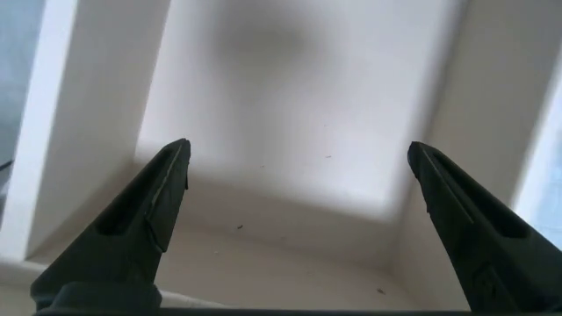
Q1. How far is the spot at pixel [402, 292] from me, looking through this camera (mm)?
A1. Its depth is about 300 millimeters.

Q2. Please tell me whether the spot at pixel [420, 116] or the spot at pixel [464, 88] is farther from the camera.
A2. I'd go with the spot at pixel [420, 116].

Q3. Range to the spot at pixel [434, 130] (mm)?
A3. That's 305 millimeters.

Q4. Say whether the spot at pixel [456, 49] is located less than 500 millimeters from the camera that shot this.
A4. Yes

Q5. How much distance separates the camera from the spot at pixel [306, 70] (mm)?
A5. Approximately 291 millimeters.

